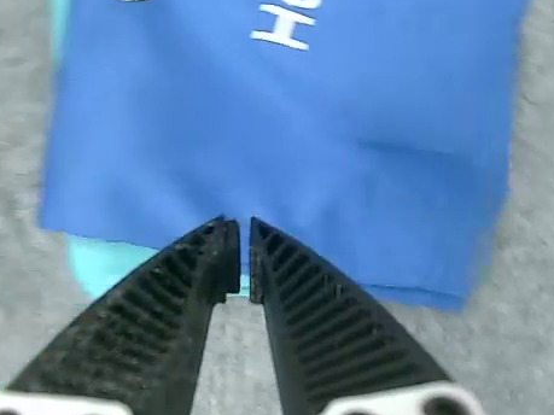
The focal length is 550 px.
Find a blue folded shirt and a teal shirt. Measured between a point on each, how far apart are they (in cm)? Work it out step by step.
Blue folded shirt: at (293, 122), depth ~ 22.8 cm
Teal shirt: at (99, 263), depth ~ 21.5 cm
Gap in the image plane ~ 9.5 cm
Depth gap = 22.8 - 21.5 = 1.3 cm
Total distance = sqrt(gap in the image plane**2 + depth gap**2) = sqrt(9.5**2 + 1.3**2) = 9.6 cm
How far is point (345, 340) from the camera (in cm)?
9.4
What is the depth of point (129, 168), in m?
0.212
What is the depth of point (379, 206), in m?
0.228
